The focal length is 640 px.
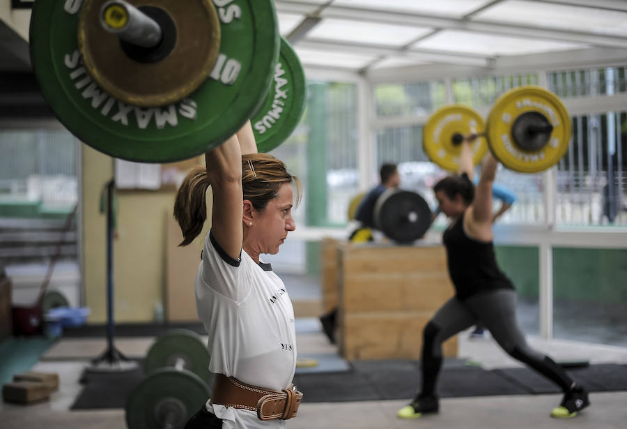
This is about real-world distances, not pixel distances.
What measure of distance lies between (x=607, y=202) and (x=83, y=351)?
4.90 meters

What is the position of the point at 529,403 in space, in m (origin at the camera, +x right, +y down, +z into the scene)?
(1.38, 1.20, 4.05)

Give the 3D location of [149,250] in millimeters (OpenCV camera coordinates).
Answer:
(-1815, 393, 7039)

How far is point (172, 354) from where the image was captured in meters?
3.96

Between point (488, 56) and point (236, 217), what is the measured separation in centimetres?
572

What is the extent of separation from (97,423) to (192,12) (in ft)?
10.8

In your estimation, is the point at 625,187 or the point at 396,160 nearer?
the point at 625,187

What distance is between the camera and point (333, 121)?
9.38 metres

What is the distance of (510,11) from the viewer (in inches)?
204

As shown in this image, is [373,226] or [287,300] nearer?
[287,300]

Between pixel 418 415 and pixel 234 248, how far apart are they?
279cm

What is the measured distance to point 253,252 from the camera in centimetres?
154

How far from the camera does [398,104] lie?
7.45 m

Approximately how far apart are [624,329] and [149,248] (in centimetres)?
484

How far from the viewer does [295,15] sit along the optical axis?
5.61 metres

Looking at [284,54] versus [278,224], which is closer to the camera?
[278,224]

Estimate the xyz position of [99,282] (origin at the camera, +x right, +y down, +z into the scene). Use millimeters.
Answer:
(-2338, 745, 6941)

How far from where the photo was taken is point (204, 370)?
3.88m

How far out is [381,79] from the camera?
24.7 feet

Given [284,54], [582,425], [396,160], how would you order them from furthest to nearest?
[396,160] > [582,425] > [284,54]

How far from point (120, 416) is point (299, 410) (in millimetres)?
1098

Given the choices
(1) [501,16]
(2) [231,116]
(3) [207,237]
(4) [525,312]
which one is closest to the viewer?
(2) [231,116]

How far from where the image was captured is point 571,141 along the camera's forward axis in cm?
593
